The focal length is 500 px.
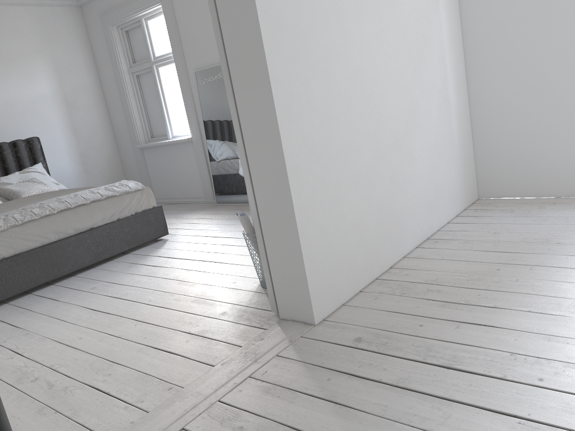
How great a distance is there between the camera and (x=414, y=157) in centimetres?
316

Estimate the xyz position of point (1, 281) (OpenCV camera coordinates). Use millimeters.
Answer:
(-2053, 487, 3581)

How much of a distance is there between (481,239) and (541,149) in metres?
1.06

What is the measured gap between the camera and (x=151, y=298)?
10.4ft

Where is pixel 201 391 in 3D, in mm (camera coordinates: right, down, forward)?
(-342, 706, 1977)

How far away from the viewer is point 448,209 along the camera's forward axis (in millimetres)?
3570

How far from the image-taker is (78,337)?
276 centimetres

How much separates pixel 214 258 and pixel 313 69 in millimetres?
1855

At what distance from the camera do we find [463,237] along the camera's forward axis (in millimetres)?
3198

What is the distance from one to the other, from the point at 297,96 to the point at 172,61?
4197mm

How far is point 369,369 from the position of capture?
75.5 inches

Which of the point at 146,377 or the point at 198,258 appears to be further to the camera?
the point at 198,258

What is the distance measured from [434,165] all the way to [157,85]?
13.4 ft

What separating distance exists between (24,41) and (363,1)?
5088mm

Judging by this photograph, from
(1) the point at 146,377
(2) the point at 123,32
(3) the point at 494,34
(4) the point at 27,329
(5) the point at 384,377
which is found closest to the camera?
(5) the point at 384,377

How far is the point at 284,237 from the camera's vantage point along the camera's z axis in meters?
2.33

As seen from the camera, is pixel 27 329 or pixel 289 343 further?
pixel 27 329

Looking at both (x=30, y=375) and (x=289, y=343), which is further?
(x=30, y=375)

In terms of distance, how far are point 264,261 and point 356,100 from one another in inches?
38.5

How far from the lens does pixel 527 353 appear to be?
1832mm

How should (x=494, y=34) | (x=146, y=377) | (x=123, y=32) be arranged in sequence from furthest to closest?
(x=123, y=32), (x=494, y=34), (x=146, y=377)

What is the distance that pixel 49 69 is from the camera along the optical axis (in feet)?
20.8

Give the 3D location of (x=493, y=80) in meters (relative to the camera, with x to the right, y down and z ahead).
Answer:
(1.54, -0.99, 3.71)
